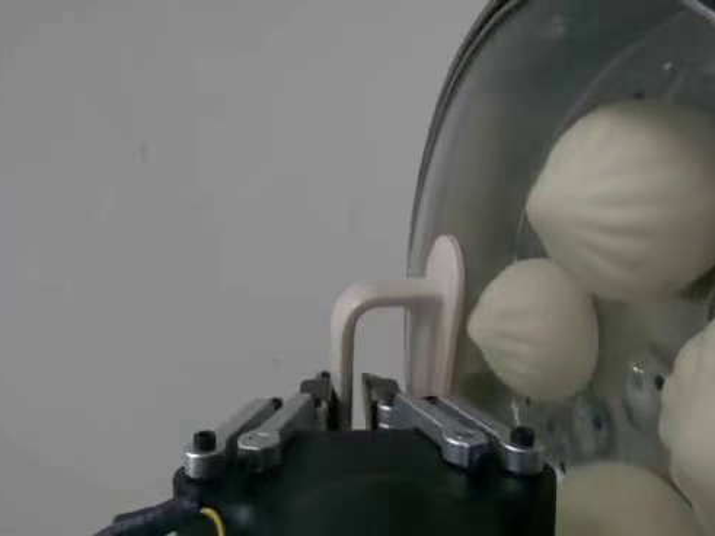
Tell me the distance from the viewpoint to the cover seen at 552,220. (Unit: inches) Answer: About 7.9 inches.
Can you tell how far the spot at 233,120 is from the camera, in inches? Answer: About 19.1 inches.
Tell me if the spot at 283,203 is nearer to the camera than 10 inches. Answer: No.
